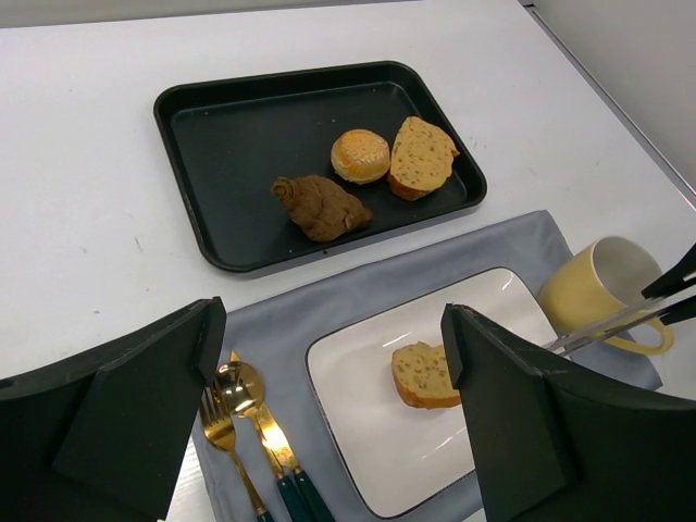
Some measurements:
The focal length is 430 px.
Question: Check which of the spot at (427,27) and the spot at (311,189) is farther from the camera.
Answer: Looks like the spot at (427,27).

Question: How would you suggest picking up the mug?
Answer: Grip it by its handle, keeping it upright.

Question: How far does the yellow mug at (604,288) lie from the point of view of this shot (cm)?
Answer: It's about 38.0 cm away.

Question: how much deeper in the frame is the spot at (263,350) than the spot at (582,430)
Measure in cm.
Answer: Around 31.8 cm deeper.

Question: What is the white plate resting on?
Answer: The white plate is resting on a grey cloth placemat.

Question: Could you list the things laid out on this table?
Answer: There is a dark tray with a croissant, a round bun and a bread slice, plus a grey cloth, a white plate with another bread slice, a yellow mug, and a gold fork, spoon and knife.

